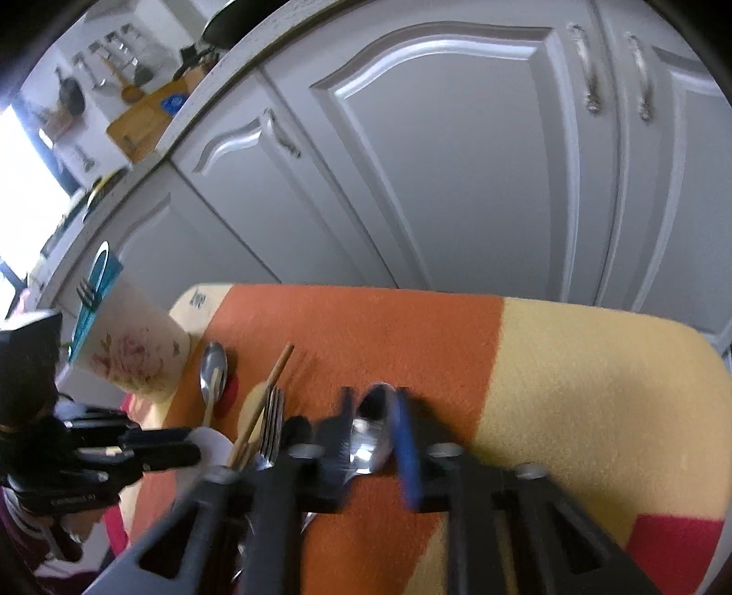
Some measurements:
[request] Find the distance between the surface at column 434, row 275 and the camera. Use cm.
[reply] 57.3
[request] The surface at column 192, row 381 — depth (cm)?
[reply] 22.1
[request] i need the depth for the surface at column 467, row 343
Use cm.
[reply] 13.0
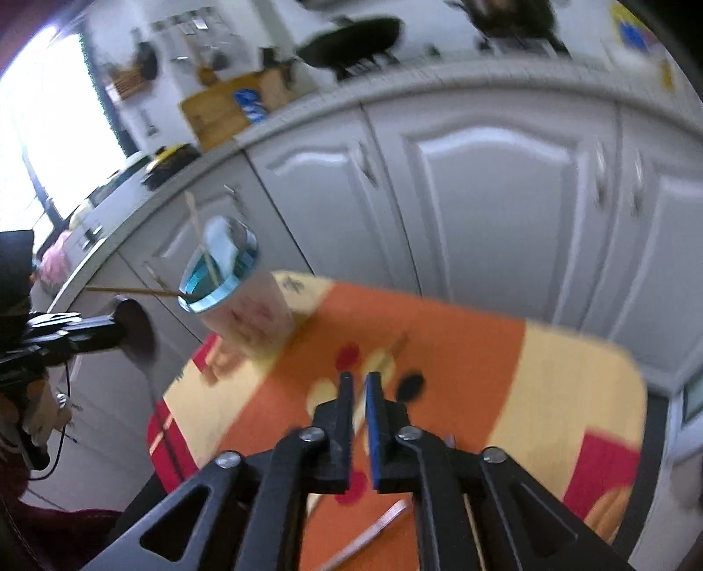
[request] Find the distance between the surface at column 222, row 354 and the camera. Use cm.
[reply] 37.8
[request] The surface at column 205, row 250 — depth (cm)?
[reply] 32.2
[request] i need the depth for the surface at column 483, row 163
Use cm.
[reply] 36.9
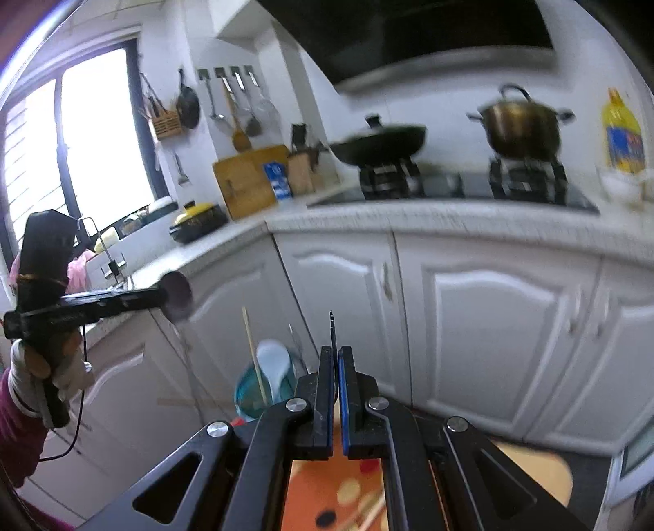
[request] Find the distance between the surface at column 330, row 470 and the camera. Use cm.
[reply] 31.1
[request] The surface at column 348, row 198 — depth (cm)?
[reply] 69.3
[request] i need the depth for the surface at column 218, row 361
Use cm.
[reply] 74.1
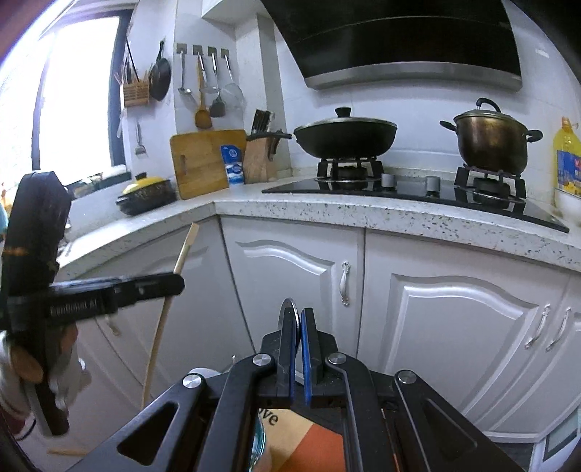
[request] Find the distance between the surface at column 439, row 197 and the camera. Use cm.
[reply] 34.0
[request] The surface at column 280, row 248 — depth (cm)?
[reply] 55.4
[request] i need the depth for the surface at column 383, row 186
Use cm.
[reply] 43.3
